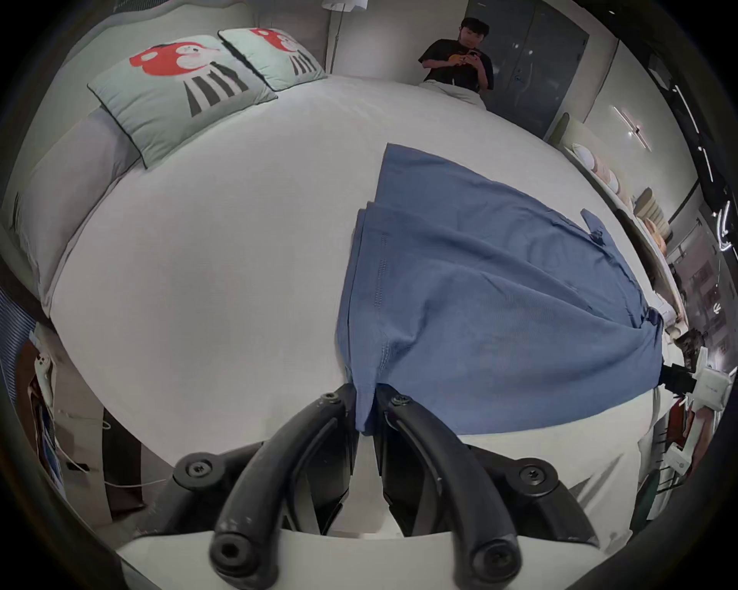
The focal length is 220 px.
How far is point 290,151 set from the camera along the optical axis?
0.243m

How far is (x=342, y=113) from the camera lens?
34.5cm

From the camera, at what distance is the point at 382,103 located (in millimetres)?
435

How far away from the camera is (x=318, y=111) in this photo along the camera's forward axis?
1.140 feet

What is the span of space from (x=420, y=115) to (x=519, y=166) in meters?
0.266

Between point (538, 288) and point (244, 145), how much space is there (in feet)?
1.486

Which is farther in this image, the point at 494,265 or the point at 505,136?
the point at 505,136

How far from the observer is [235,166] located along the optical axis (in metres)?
0.219

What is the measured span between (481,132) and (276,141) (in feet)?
1.740

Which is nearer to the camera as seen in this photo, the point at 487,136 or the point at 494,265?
the point at 494,265

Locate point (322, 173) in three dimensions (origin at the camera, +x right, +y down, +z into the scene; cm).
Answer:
(-5.4, -14.0, 22.4)

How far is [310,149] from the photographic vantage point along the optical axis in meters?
0.249

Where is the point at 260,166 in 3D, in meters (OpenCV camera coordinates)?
(-0.137, -0.161, 0.221)

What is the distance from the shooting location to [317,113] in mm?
340

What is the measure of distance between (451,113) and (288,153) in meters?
0.587

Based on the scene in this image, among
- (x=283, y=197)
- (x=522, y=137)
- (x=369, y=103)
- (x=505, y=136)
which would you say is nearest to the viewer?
(x=283, y=197)

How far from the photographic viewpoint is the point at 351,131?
0.966ft

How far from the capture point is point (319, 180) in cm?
21.8

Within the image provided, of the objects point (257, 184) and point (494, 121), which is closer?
point (257, 184)

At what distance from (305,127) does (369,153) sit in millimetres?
147

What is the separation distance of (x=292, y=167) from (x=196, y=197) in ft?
0.402

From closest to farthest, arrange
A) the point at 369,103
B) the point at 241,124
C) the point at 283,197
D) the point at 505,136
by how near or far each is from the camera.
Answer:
1. the point at 283,197
2. the point at 241,124
3. the point at 369,103
4. the point at 505,136

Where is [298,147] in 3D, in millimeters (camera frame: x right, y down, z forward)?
(-99, -206, 251)
